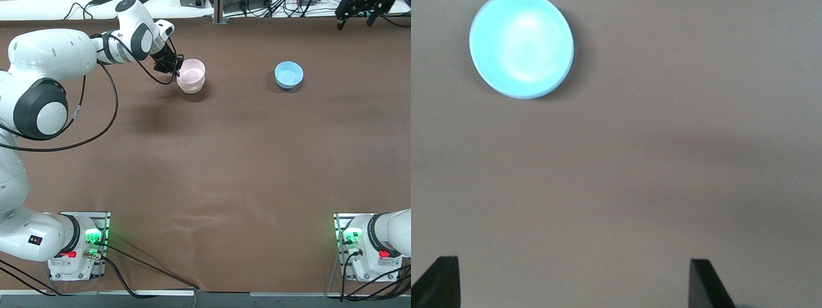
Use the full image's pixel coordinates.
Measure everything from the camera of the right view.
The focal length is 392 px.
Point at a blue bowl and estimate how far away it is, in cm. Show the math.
Location: (521, 44)
Edges: (475, 68), (567, 22)
Size in pixels = √((567 − 475)² + (68 − 22)²) = 103 px
True size ≈ 12.1 cm
Distance from the camera = focal length × true size / size in pixels = 392 × 12.1 / 103 = 46.1 cm
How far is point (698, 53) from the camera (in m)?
0.49
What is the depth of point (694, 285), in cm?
14.1
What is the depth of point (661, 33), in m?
0.48
